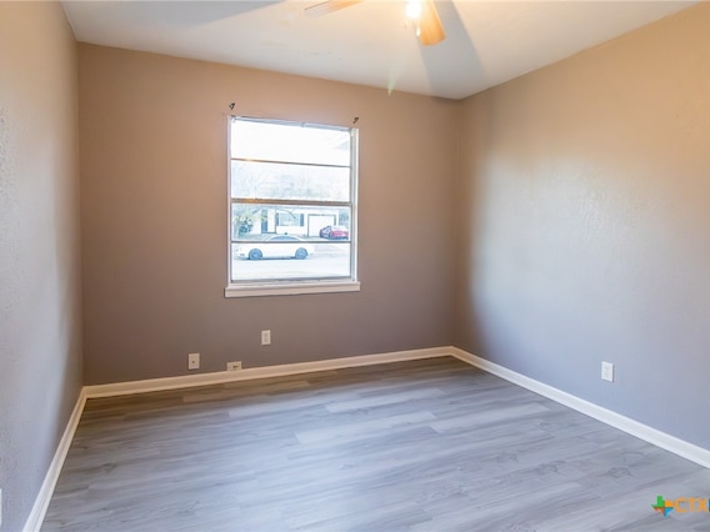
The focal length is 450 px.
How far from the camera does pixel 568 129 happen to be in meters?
3.23

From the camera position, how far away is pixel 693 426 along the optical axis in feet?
8.23

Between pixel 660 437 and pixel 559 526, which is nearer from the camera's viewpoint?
pixel 559 526

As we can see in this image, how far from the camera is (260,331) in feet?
12.3

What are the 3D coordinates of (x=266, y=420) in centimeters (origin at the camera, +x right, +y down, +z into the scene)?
(-57, 101, 294)

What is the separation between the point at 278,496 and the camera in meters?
2.12

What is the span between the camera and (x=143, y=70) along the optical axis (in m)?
3.29

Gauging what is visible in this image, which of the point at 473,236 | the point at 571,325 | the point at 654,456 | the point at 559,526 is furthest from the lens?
the point at 473,236

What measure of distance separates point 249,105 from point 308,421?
8.03 feet

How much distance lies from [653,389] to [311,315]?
2518 millimetres

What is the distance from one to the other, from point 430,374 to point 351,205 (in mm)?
1648

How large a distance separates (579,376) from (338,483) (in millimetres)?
1961

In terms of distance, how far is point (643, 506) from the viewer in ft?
6.73

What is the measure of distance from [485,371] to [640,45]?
269cm

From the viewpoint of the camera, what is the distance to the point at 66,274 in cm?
270

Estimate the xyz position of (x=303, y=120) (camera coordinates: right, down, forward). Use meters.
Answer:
(-0.43, -1.22, 3.79)

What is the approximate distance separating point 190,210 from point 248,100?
3.24 feet

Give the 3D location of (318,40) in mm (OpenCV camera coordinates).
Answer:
(-249, -1528, 3051)

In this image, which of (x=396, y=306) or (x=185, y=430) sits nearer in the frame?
(x=185, y=430)

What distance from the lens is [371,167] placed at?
407 cm

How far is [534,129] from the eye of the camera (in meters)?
3.51

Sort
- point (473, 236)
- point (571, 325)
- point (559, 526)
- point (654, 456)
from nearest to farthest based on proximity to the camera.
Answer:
point (559, 526) < point (654, 456) < point (571, 325) < point (473, 236)

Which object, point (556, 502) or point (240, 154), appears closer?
point (556, 502)
